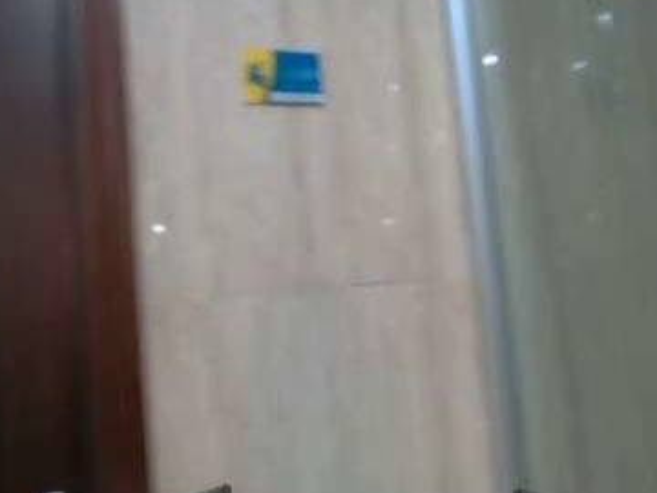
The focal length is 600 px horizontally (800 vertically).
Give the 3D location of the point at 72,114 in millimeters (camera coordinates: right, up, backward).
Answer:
(-336, 130, -802)

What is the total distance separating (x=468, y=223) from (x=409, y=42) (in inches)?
9.41

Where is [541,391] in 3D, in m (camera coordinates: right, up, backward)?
(0.313, -0.159, -0.853)

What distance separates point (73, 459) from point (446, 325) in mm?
554

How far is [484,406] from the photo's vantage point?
2.988ft

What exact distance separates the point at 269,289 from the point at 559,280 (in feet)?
1.353

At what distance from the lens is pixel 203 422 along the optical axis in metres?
0.771

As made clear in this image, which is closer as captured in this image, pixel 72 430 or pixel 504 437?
pixel 72 430

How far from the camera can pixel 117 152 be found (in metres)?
0.782

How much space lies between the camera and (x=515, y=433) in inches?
34.64

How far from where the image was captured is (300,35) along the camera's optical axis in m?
0.918

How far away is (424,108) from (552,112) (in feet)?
0.646

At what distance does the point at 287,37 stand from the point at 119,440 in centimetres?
49.3

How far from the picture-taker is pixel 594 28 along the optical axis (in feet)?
2.633

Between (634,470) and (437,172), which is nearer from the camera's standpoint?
(634,470)

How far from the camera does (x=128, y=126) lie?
0.801m

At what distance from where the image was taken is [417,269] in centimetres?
91.4

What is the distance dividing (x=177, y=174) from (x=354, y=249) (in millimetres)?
263

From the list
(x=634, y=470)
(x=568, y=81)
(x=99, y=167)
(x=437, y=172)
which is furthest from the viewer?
(x=437, y=172)

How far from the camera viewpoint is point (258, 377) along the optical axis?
31.70 inches

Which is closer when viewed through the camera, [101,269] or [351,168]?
[101,269]

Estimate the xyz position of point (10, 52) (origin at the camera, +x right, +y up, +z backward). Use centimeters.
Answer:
(-45.0, 20.6, -87.1)

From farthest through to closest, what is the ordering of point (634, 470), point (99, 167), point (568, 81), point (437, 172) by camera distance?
1. point (437, 172)
2. point (568, 81)
3. point (99, 167)
4. point (634, 470)
